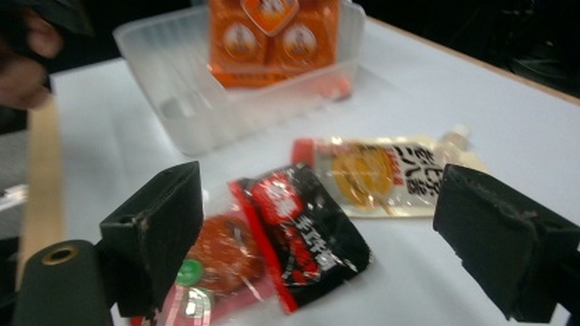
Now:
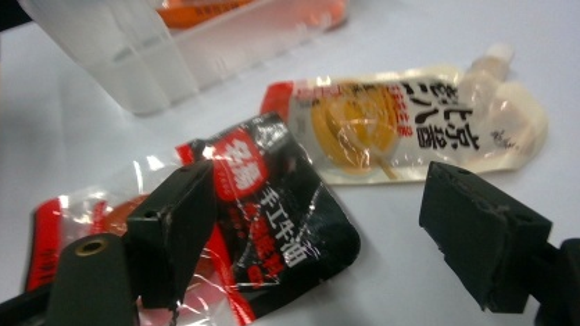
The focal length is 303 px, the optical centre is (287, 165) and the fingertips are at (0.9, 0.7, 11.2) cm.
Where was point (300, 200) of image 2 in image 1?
[328, 225]
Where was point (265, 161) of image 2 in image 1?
[299, 197]
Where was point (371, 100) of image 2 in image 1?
[373, 157]
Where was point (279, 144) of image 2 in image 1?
[310, 186]
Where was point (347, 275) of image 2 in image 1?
[360, 280]
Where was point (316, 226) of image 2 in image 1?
[341, 243]
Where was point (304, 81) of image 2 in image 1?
[321, 139]
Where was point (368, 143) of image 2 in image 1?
[372, 188]
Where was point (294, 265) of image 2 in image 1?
[328, 270]
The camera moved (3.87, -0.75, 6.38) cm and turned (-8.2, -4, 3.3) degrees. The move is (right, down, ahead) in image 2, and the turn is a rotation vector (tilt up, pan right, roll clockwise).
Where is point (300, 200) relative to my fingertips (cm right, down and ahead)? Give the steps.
In image 1: (328, 225)
Lens distortion: small
Without the rotation = (328, 225) rotated by (8.2, 4, -3.3) degrees = (351, 178)
Shift in x = 351 - 300 = 51 px
Pixels from centre = 351 - 287 = 64 px
Depth = (focal length * move right - pixels from centre * move ahead) / shift = (303 * 3.87 - 64 * 6.38) / 51 = (1172.61 - 408.32) / 51 = 764.29 / 51 = 15.0 cm
Right of the camera = (x - centre x) * depth / focal length = (300 - 287) * 15.0 / 303 = 0.6 cm
Down from the camera = (y - centre y) * depth / focal length = (200 - 165) * 15.0 / 303 = 1.7 cm
From the fingertips = (right, down, depth) - fingertips = (0.6, 1.7, 15.0) - (0.9, 0.7, 11.2) = (-0.3, 1.0, 3.8) cm
Is that point where the fingertips would close? no
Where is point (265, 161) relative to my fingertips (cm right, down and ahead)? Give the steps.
In image 1: (299, 197)
Lens distortion: small
Without the rotation = (299, 197) rotated by (8.2, 4, -3.3) degrees = (321, 152)
Shift in x = 321 - 265 = 56 px
Pixels from centre = 321 - 287 = 34 px
Depth = (focal length * move right - pixels from centre * move ahead) / shift = (303 * 3.87 - 34 * 6.38) / 56 = (1172.61 - 216.92) / 56 = 955.69 / 56 = 17.1 cm
Right of the camera = (x - centre x) * depth / focal length = (265 - 287) * 17.1 / 303 = -1.2 cm
Down from the camera = (y - centre y) * depth / focal length = (161 - 165) * 17.1 / 303 = -0.2 cm
From the fingertips = (right, down, depth) - fingertips = (-1.2, -0.2, 17.1) - (0.9, 0.7, 11.2) = (-2.1, -0.9, 5.9) cm
Is that point where the fingertips would close? no
